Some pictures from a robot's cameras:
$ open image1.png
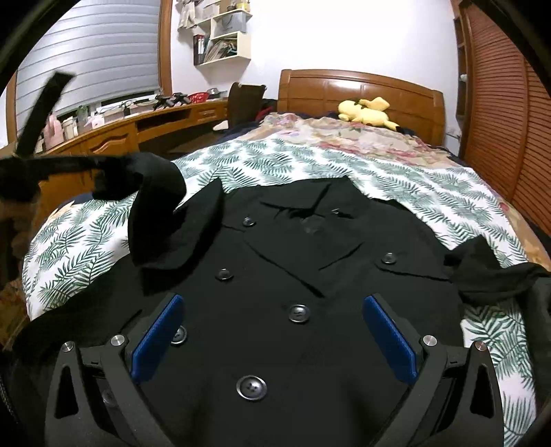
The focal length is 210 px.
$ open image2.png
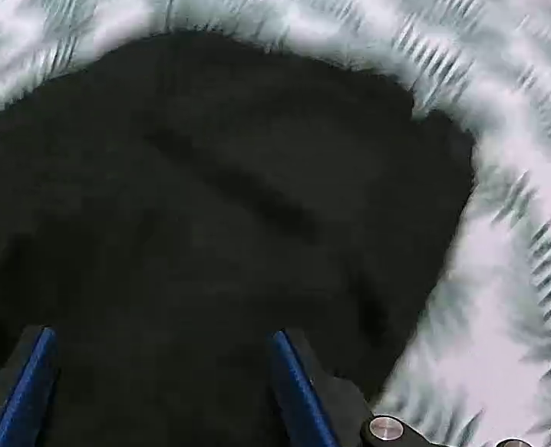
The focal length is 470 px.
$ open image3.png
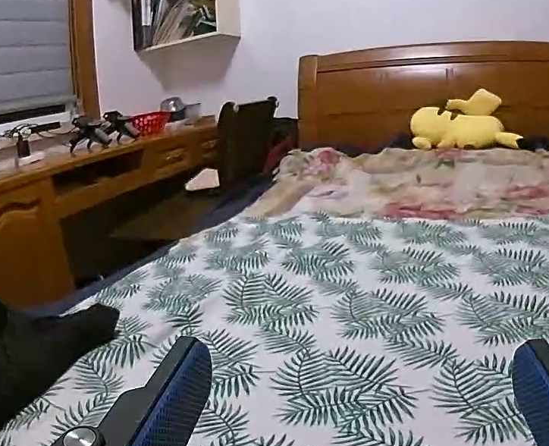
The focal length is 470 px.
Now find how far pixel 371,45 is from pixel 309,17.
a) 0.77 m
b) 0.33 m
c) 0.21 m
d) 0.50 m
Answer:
b
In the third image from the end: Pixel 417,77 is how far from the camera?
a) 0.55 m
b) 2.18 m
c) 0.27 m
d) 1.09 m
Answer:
d
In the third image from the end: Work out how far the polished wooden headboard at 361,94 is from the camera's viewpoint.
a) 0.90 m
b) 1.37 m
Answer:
b
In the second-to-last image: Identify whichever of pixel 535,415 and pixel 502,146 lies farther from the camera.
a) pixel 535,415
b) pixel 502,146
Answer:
b
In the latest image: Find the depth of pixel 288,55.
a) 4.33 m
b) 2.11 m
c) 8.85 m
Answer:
b
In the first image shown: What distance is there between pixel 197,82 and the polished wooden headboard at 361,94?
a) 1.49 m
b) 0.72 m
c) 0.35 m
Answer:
a
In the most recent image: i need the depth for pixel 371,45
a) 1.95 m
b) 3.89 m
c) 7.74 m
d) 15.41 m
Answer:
a
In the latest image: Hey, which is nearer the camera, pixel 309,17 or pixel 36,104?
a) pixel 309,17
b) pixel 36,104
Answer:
b
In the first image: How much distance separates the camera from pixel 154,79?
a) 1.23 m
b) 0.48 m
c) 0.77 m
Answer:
a
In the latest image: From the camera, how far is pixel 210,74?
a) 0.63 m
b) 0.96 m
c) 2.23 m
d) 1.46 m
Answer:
c
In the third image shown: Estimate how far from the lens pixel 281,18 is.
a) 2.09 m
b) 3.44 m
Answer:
a
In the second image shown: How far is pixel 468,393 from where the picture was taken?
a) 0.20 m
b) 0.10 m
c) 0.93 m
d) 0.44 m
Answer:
a
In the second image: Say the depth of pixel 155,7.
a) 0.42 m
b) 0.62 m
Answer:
a
